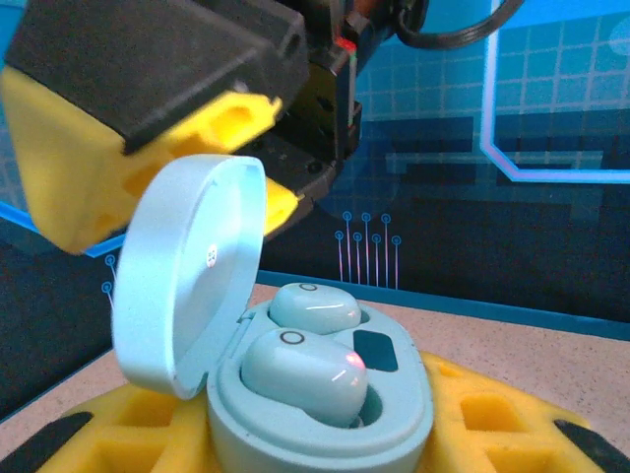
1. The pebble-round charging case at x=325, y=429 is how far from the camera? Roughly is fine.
5 centimeters.
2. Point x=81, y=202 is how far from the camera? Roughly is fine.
8 centimeters.
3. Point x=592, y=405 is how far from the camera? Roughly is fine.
41 centimeters.
